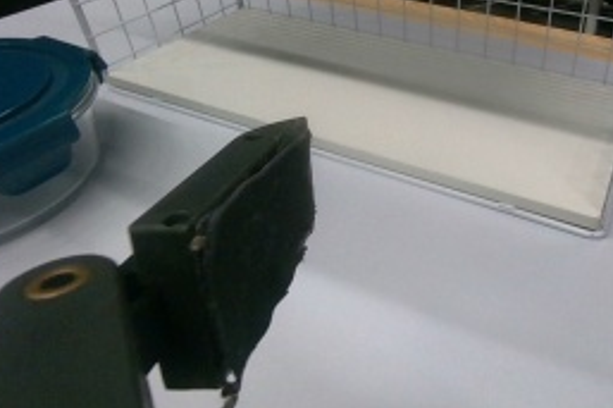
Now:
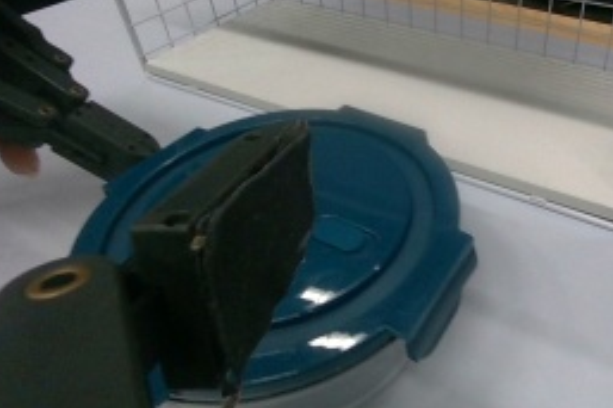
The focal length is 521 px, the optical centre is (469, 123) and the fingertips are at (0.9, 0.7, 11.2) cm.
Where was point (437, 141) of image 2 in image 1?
[405, 150]
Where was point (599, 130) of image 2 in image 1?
[567, 136]
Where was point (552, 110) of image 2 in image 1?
[520, 118]
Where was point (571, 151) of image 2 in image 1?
[538, 158]
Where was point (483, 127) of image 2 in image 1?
[451, 135]
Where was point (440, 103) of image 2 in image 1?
[409, 112]
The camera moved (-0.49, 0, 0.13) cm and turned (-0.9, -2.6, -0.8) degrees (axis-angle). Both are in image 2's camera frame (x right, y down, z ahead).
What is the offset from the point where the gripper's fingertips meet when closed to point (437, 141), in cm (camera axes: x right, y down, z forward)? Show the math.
In image 1: (405, 150)
Lens distortion: small
With the camera's turn undone = (405, 150) rotated by (0.9, 2.6, 0.8) degrees = (429, 141)
Shift in x = 429 - 437 = -8 px, too small to triangulate
Depth ~ 34.0 cm
Right of the camera = (x - centre x) * depth / focal length = (437 - 469) * 34.0 / 521 = -2.1 cm
Down from the camera = (y - centre y) * depth / focal length = (141 - 123) * 34.0 / 521 = 1.2 cm
Offset = (right, down, depth) - fingertips = (-2.1, 1.2, 34.0) - (0.9, 0.7, 11.2) = (-3.0, 0.5, 22.8) cm
Would closing now pinch that exact spot? no
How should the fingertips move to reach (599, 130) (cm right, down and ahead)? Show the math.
In image 1: (567, 136)
Lens distortion: small
With the camera's turn undone = (567, 136) rotated by (0.9, 2.6, 0.8) degrees = (592, 129)
Shift in x = 592 - 599 = -7 px, too small to triangulate
Depth ~ 35.3 cm
Right of the camera = (x - centre x) * depth / focal length = (599 - 469) * 35.3 / 521 = 8.8 cm
Down from the camera = (y - centre y) * depth / focal length = (130 - 123) * 35.3 / 521 = 0.5 cm
Offset = (right, down, depth) - fingertips = (8.8, 0.5, 35.3) - (0.9, 0.7, 11.2) = (7.9, -0.2, 24.1) cm
Would closing now pinch that exact spot? no
